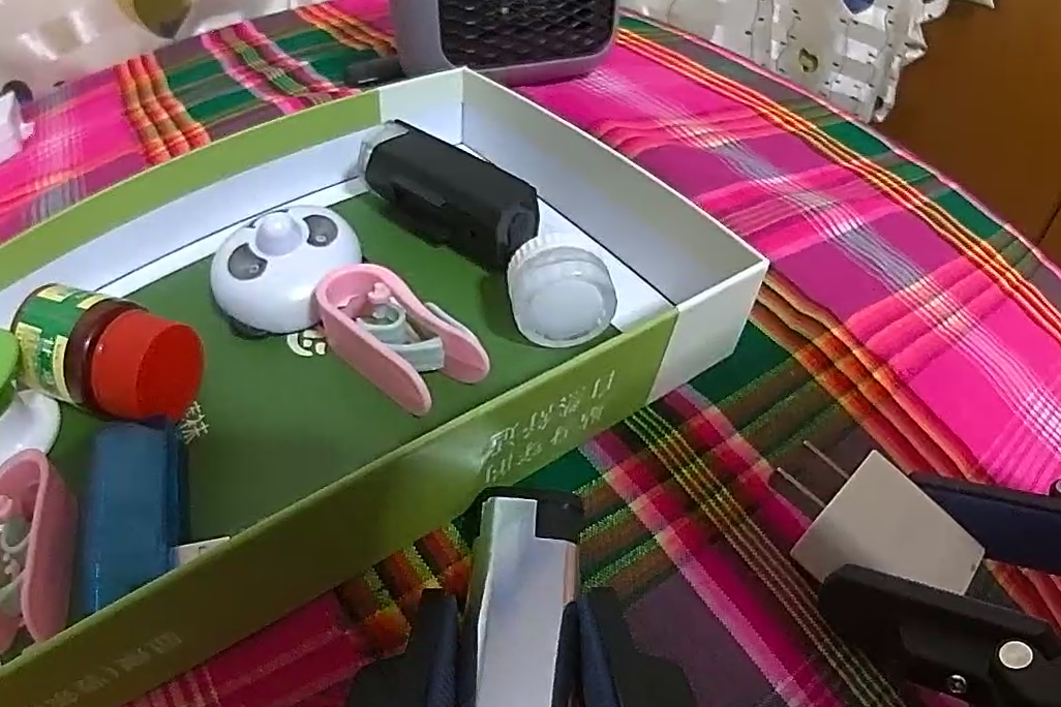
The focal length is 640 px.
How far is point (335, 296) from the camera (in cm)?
16.3
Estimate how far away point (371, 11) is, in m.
0.38
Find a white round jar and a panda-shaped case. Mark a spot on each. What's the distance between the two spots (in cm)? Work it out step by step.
White round jar: at (561, 285), depth ≈ 15.5 cm
Panda-shaped case: at (281, 265), depth ≈ 16.3 cm
Difference in the image plane ≈ 7.7 cm
Depth difference = 16.3 - 15.5 = 0.8 cm
Straight-line distance = √(difference in the image plane² + depth difference²) = √(7.7² + 0.8²) = 7.7 cm
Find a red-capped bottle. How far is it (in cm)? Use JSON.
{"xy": [121, 352], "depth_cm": 12.9}
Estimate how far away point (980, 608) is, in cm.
9.4
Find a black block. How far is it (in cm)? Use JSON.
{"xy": [457, 197], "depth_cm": 17.5}
